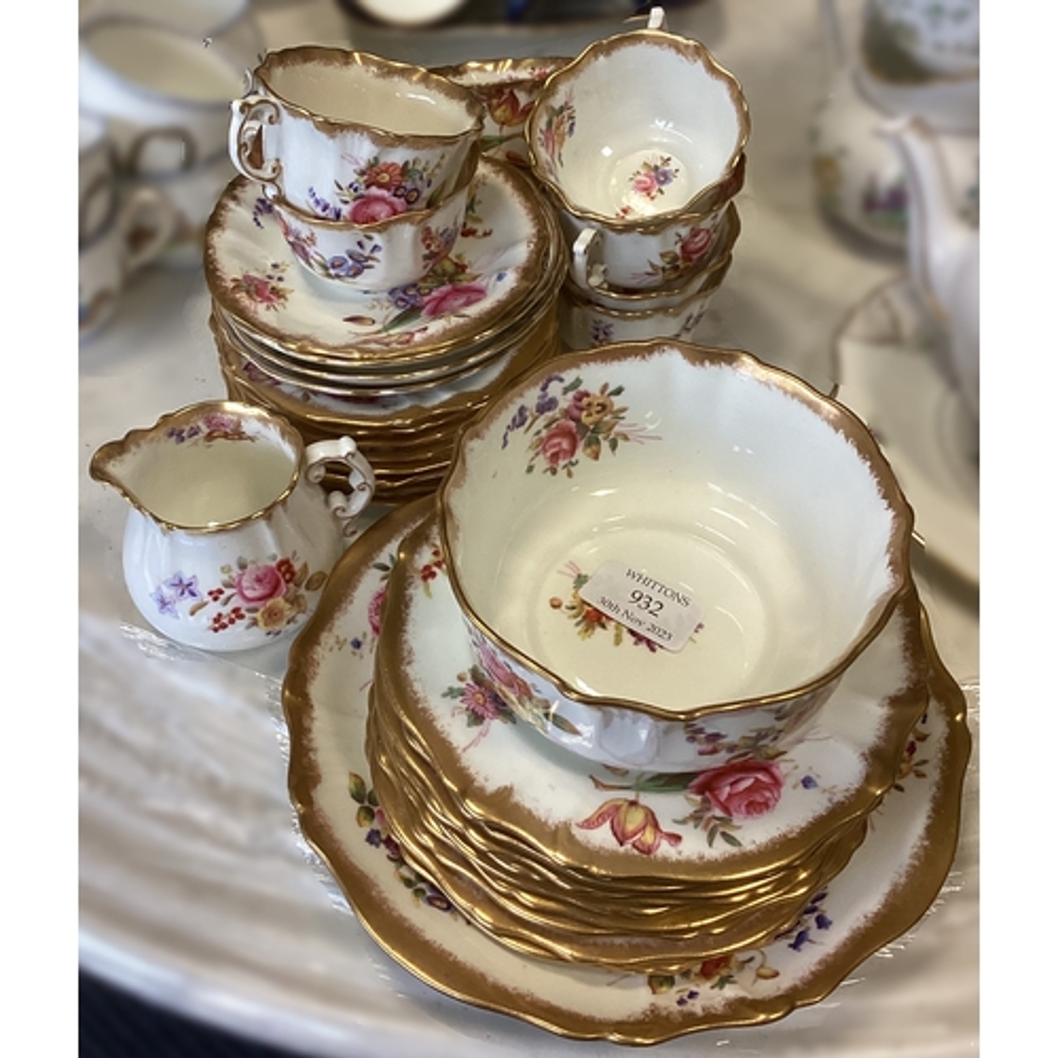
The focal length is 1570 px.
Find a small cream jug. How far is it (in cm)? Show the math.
Location: (229, 521)
Edges: (89, 470), (337, 559)
Apparent size = sqrt((337 - 89)^2 + (559 - 470)^2) = 263 px
True size: about 8.5 cm
Distance from the camera = focal length * true size / apparent size = 1570 * 8.5 / 263 = 50.7 cm
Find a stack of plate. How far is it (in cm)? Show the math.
Location: (388, 333)
Edges: (219, 350), (557, 303)
Apparent size = sqrt((557 - 219)^2 + (350 - 303)^2) = 341 px
True size: about 11.3 cm
Distance from the camera = focal length * true size / apparent size = 1570 * 11.3 / 341 = 52.0 cm
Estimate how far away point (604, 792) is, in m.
0.43
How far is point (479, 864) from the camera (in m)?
0.43
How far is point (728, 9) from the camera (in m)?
0.71
